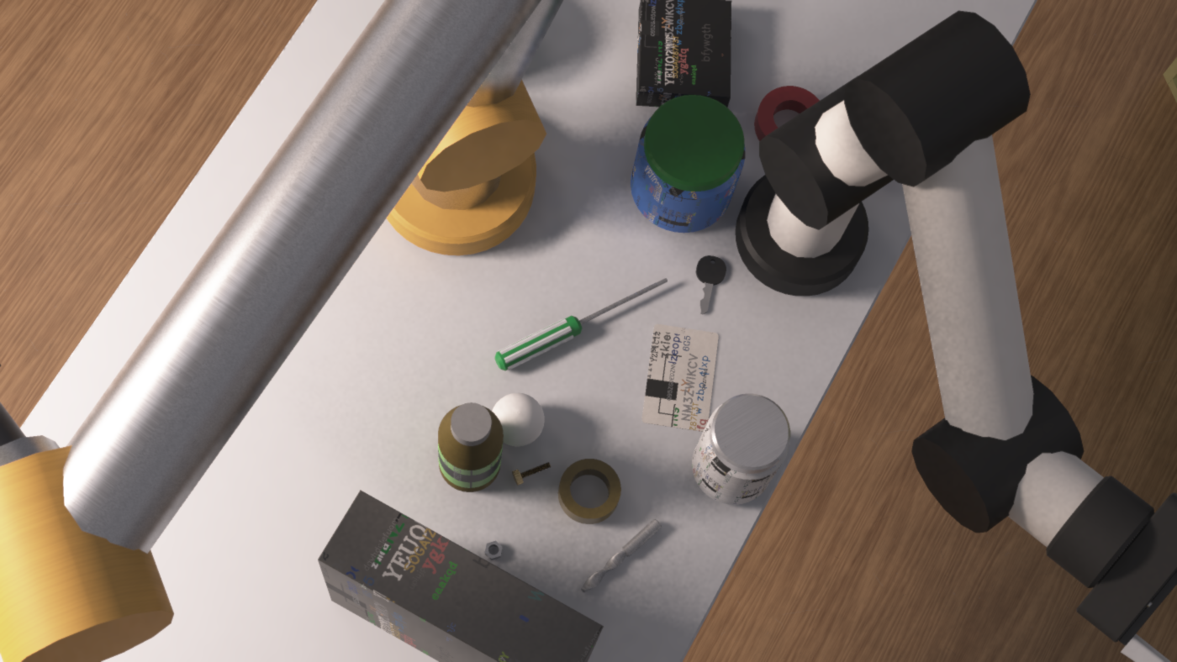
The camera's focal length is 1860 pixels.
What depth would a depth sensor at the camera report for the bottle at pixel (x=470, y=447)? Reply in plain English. The estimated depth of the bottle at pixel (x=470, y=447) from the camera is 4.6 feet.
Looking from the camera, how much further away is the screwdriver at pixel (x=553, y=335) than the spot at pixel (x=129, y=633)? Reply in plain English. The range offset of the screwdriver at pixel (x=553, y=335) beyond the spot at pixel (x=129, y=633) is 1.3 feet.
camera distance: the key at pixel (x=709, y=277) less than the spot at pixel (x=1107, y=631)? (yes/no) No
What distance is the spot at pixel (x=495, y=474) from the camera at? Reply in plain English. Looking through the camera, the spot at pixel (x=495, y=474) is about 4.8 feet away.
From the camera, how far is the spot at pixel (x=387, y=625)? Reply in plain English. The distance from the camera to the spot at pixel (x=387, y=625) is 4.6 feet.
